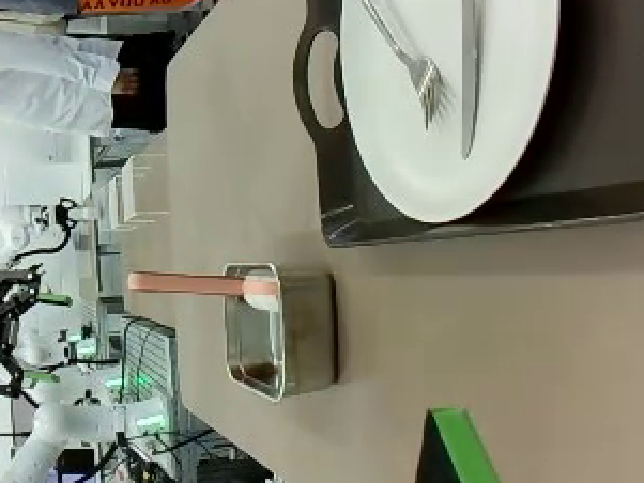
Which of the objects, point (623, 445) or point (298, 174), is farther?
point (298, 174)

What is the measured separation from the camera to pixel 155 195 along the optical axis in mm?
2306

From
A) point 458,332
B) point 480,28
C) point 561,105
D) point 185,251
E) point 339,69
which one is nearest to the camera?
point 561,105

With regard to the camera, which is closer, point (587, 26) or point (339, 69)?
point (587, 26)

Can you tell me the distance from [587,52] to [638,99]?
0.04 m

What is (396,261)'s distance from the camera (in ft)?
1.97

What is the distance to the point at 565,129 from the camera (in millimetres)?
408

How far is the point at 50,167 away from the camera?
421.2 cm

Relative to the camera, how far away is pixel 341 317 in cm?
69.8

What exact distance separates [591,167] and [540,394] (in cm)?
13.8

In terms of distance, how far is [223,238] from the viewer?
1036 millimetres

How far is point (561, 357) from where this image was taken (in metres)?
0.43

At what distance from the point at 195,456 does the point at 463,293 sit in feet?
6.11

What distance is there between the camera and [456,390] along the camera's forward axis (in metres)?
0.53

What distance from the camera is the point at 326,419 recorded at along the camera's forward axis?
2.405 ft

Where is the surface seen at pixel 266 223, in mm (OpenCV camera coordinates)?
(-63, -21, 878)

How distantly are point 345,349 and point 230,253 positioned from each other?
1.180 ft

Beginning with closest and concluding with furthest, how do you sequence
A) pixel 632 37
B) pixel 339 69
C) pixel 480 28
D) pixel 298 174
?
pixel 632 37, pixel 480 28, pixel 339 69, pixel 298 174

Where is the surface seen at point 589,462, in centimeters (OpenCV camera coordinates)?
(14.9, 12.1, 40.1)

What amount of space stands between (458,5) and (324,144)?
0.21 metres

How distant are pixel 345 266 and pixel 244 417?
0.36 meters

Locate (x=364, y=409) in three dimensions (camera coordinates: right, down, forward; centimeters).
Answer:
(3.8, 14.4, 65.8)

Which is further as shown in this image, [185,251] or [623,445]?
[185,251]
